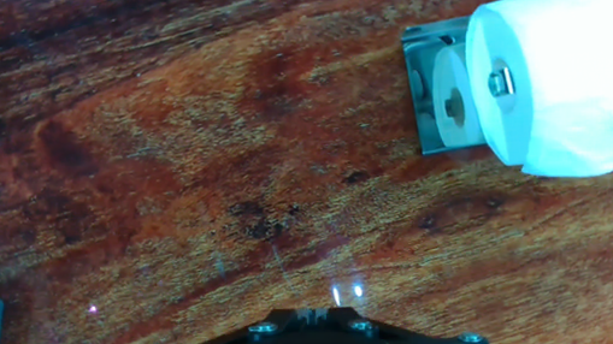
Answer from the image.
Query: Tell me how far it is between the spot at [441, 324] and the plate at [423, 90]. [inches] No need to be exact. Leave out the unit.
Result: 8
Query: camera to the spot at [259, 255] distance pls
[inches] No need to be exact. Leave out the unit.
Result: 17
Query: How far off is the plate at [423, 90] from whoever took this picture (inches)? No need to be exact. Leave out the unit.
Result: 17
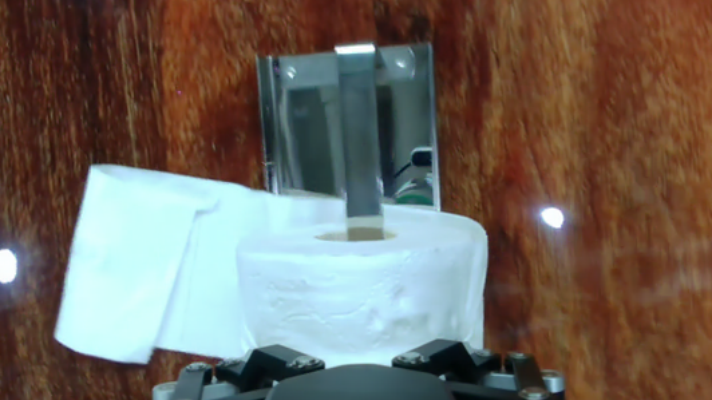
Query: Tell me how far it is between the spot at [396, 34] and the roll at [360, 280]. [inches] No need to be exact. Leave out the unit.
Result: 8
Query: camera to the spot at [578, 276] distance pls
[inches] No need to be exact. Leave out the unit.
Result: 14
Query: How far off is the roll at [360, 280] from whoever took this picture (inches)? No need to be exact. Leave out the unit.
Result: 9
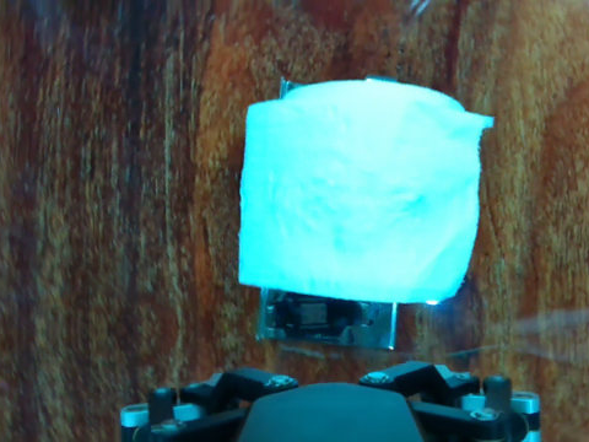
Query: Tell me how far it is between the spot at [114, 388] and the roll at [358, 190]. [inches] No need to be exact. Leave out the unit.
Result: 9
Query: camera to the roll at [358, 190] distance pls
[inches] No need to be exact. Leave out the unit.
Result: 11
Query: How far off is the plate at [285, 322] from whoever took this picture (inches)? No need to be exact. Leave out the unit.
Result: 15
